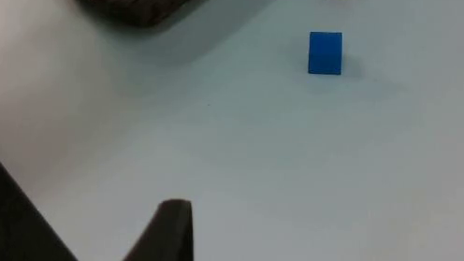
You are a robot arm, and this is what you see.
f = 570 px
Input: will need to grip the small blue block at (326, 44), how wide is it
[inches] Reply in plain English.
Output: The estimated width of the small blue block at (326, 44) is 1.1 inches.
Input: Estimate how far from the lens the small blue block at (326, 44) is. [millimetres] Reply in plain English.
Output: The range from the camera to the small blue block at (326, 44) is 499 millimetres.
